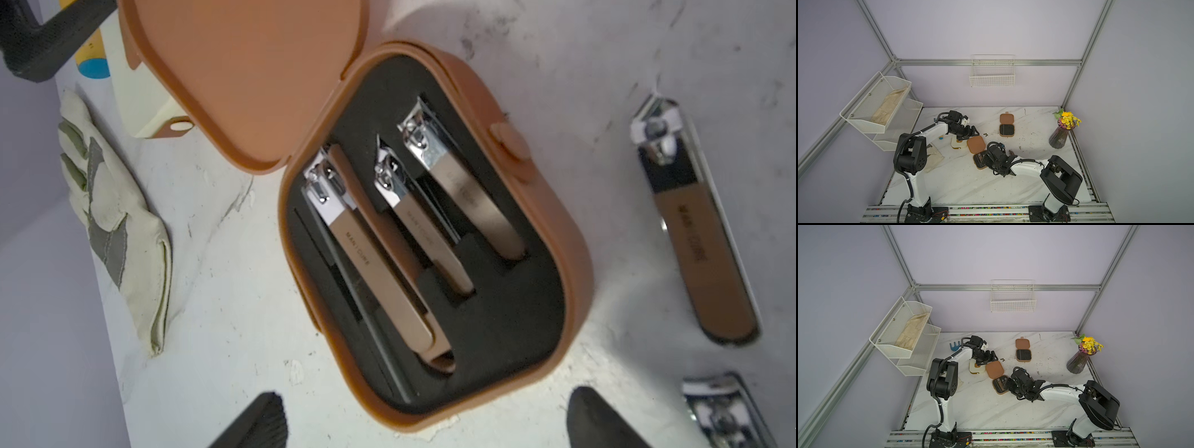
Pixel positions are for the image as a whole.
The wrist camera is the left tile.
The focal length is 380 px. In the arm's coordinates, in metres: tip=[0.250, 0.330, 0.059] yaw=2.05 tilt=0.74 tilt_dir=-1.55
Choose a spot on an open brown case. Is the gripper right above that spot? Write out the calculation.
Open brown case: at (474, 237)
Where the gripper would land: (487, 355)
Error right in the picture ≈ -0.006 m
Error up in the picture ≈ 0.034 m
Picture right, in the arm's axes = (cos(yaw), sin(yaw)) = (cos(2.05), sin(2.05)) = (-0.461, 0.887)
Picture up, in the arm's axes = (-sin(yaw), cos(yaw)) = (-0.887, -0.461)
Move = error right × picture right + error up × picture up = -0.006 × (-0.461, 0.887) + 0.034 × (-0.887, -0.461) = (-0.027, -0.021) m
New position = tip + move = (0.250, 0.330) + (-0.027, -0.021) = (0.223, 0.309) m
Distance to move = √((-0.027)² + (-0.021)²) = 0.034 m
Lined up (within 0.02 m)? 0.034 ≥ 0.02, so no
